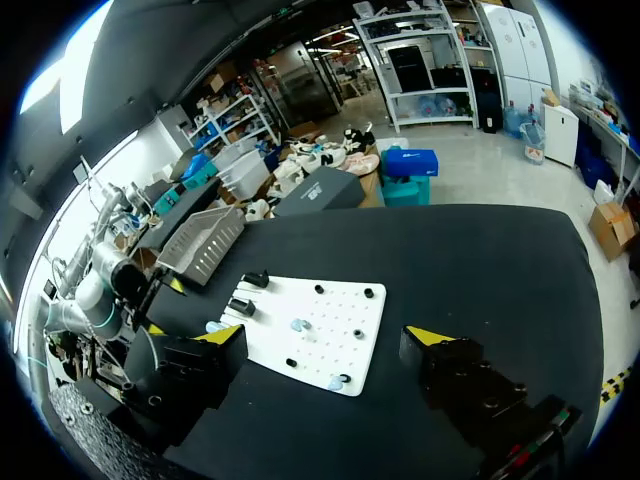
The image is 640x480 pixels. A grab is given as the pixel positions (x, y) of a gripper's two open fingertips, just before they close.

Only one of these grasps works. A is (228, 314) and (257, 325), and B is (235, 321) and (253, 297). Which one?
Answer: B

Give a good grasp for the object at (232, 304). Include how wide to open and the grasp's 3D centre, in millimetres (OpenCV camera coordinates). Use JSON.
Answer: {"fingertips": [[239, 324], [253, 295]], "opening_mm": 61, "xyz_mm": [-141, 106, 352]}

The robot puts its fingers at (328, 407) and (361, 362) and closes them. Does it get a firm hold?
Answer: Yes

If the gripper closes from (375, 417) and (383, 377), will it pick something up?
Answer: No

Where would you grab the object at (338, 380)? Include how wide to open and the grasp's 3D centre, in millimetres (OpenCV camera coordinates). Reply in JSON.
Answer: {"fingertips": [[327, 380], [357, 385]], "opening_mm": 38, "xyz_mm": [21, 155, 213]}

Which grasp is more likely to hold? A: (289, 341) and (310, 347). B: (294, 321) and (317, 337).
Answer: B

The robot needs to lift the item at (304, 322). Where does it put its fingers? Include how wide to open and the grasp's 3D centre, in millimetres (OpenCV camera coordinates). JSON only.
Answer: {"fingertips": [[286, 331], [322, 329]], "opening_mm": 58, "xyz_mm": [-29, 112, 282]}

